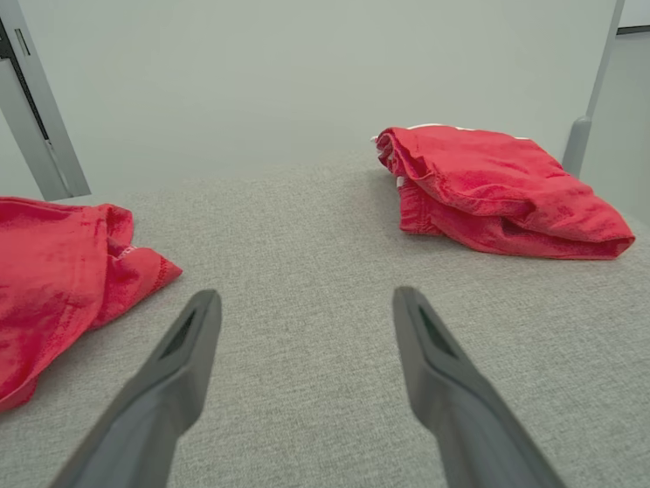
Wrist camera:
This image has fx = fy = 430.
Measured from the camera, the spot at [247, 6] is 0.642 metres away.
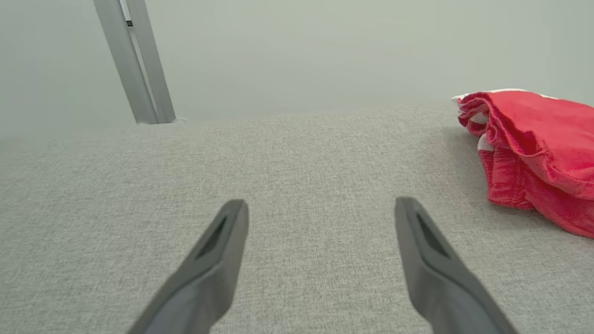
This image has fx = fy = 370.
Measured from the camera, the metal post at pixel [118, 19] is 0.623 metres away.
